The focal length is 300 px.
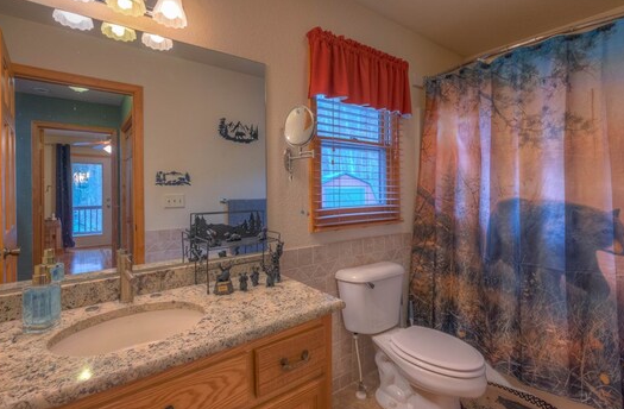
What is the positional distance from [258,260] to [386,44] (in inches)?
63.4

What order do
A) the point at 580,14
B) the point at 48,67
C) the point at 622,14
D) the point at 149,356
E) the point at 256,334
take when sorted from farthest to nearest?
1. the point at 580,14
2. the point at 622,14
3. the point at 48,67
4. the point at 256,334
5. the point at 149,356

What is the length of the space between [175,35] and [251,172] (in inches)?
25.5

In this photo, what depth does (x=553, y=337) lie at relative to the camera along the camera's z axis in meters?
1.61

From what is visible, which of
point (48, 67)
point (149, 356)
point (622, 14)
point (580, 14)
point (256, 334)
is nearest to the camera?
point (149, 356)

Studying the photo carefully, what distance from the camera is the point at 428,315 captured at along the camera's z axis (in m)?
2.09

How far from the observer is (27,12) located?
1.00 meters

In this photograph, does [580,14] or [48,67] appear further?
[580,14]

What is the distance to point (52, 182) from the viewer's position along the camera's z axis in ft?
3.51

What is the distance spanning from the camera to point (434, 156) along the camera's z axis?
212 cm

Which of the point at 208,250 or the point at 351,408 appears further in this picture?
the point at 351,408

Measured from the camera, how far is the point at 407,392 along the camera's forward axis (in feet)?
5.48

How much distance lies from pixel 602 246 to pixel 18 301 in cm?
239

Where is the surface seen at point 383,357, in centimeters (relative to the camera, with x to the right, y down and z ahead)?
(43, 92, 182)

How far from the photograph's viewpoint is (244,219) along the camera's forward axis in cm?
143

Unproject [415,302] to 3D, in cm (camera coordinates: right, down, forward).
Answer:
(73, 69, 214)

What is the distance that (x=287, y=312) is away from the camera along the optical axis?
0.96 meters

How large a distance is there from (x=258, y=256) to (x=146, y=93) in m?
0.85

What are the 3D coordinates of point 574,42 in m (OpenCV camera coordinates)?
(1.33, -0.82, 1.57)

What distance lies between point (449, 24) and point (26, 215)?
2.50m

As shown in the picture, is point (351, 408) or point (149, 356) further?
point (351, 408)

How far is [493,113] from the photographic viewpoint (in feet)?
6.02

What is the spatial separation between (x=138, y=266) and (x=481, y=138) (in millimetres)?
1979
